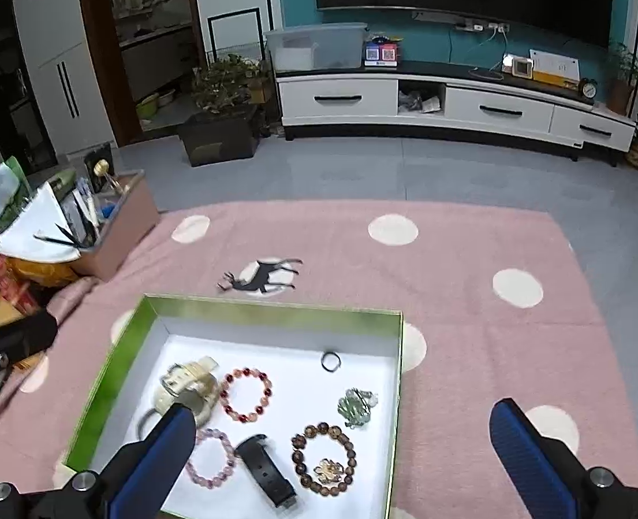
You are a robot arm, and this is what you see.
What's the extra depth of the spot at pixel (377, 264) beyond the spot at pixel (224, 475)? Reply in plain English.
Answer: Compared with the spot at pixel (224, 475), the spot at pixel (377, 264) is farther from the lens by 19.0 centimeters.
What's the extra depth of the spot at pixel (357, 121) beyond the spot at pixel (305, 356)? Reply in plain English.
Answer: Compared with the spot at pixel (305, 356), the spot at pixel (357, 121) is farther from the lens by 138.6 centimeters.
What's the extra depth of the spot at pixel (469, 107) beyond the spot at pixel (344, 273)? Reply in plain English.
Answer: Compared with the spot at pixel (344, 273), the spot at pixel (469, 107) is farther from the lens by 112.0 centimeters.
